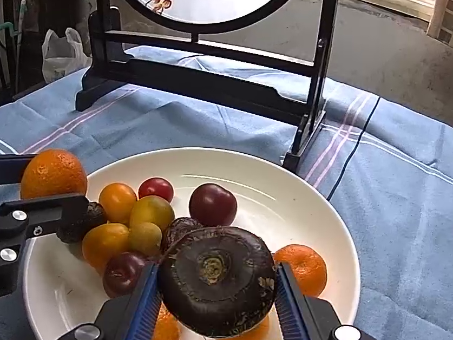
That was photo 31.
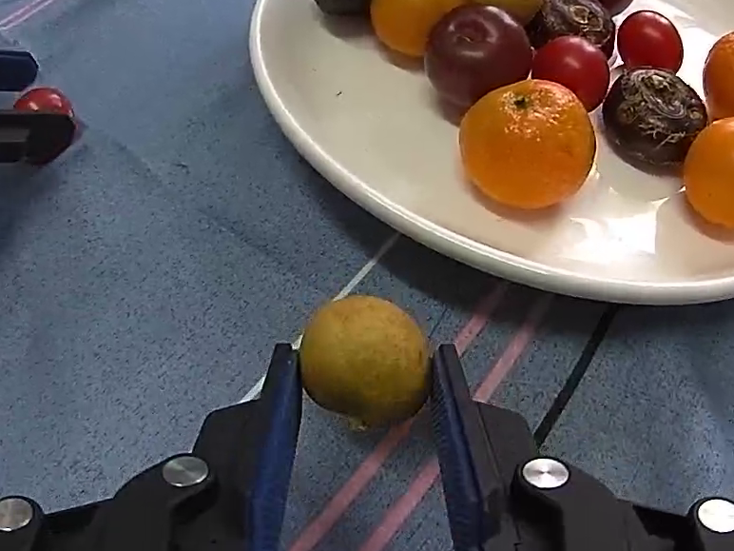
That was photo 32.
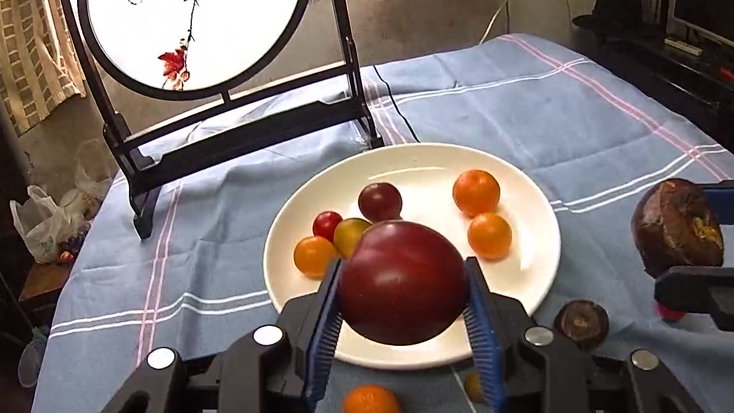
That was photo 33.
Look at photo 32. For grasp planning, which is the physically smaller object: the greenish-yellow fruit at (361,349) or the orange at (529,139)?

greenish-yellow fruit

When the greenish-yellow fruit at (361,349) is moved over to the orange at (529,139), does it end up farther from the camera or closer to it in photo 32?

farther

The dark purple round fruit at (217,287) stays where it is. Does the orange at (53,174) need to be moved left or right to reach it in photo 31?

right

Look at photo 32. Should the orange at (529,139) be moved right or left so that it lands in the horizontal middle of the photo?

left

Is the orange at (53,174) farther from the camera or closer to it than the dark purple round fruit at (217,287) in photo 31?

farther

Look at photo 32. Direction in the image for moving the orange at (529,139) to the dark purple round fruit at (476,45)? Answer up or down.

up

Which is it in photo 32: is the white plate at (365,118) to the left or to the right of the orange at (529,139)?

left

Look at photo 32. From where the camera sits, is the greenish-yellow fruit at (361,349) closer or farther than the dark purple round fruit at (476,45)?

closer

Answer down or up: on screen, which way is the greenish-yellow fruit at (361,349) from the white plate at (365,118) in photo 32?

down

